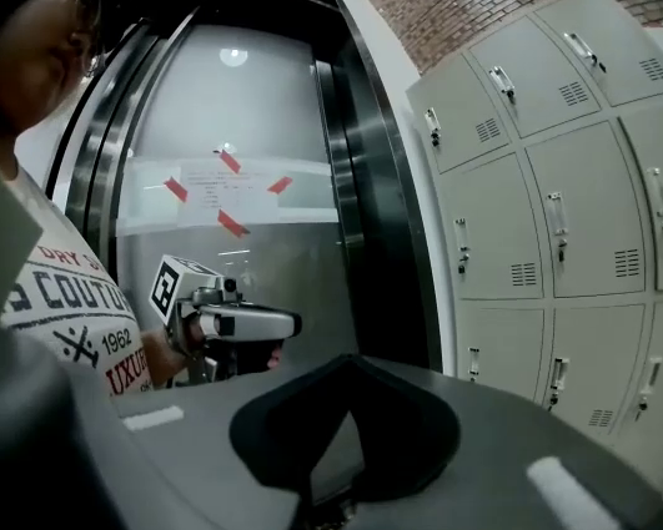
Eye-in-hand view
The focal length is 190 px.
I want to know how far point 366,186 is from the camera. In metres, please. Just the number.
0.661
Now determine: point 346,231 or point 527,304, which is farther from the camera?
point 346,231
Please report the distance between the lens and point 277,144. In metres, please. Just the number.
0.605
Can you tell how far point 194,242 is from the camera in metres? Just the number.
0.465
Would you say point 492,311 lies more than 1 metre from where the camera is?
No
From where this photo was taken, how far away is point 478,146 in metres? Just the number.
0.427
